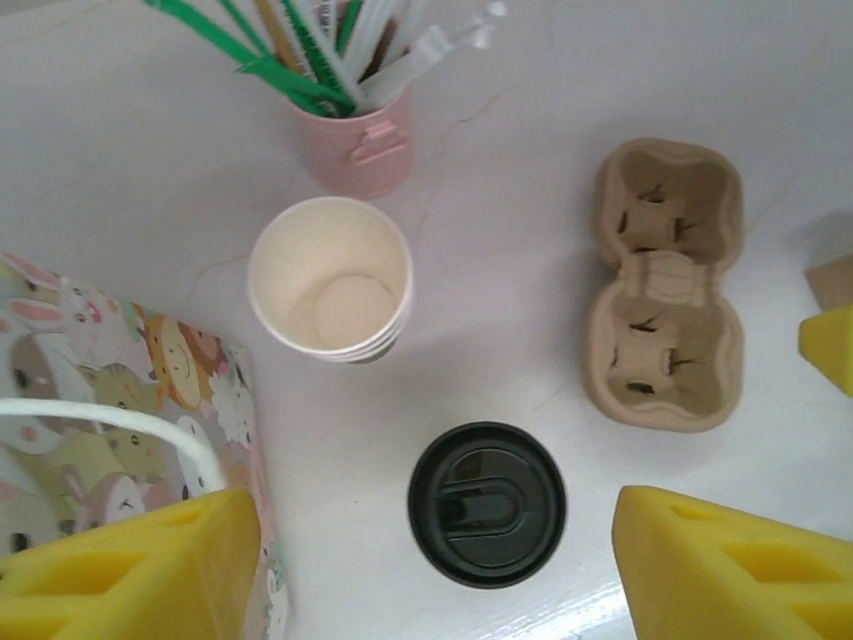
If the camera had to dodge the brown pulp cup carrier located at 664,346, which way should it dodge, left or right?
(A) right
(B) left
(B)
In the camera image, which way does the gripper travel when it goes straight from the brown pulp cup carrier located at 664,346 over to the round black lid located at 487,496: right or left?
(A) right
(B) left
(B)
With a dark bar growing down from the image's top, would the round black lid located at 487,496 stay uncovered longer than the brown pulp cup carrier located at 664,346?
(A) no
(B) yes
(B)
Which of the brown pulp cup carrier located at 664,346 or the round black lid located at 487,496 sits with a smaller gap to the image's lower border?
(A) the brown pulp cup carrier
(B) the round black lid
(B)
